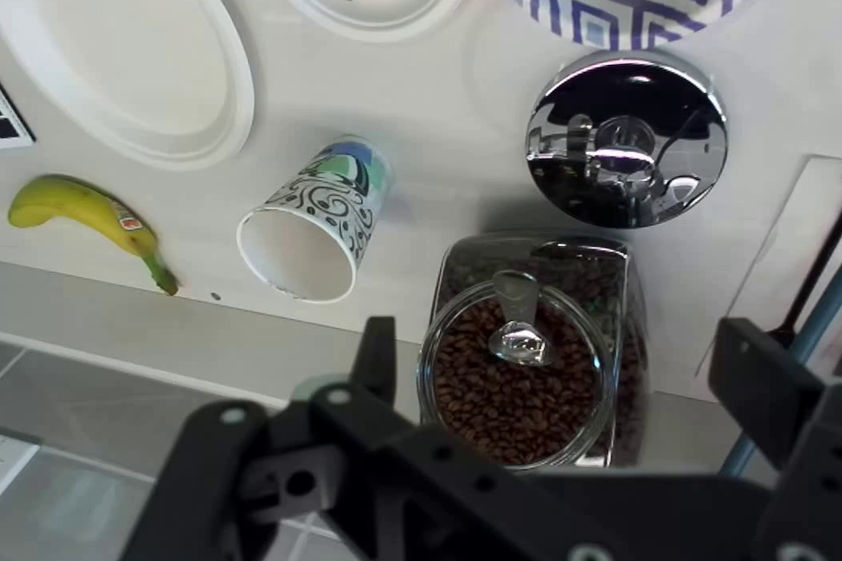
Determine whether the paper cup at column 351, row 178 is wider than 0.12 metres. True or false?
Answer: False
What distance is the shiny silver spoon at column 519, row 344 from the camera at? Report lengths in m. No need to be exact.
Answer: About 0.39 metres
how long is the paper cup at column 351, row 178 actually, not in the image
Report lengths in m. No need to be exact.
Answer: About 0.13 metres
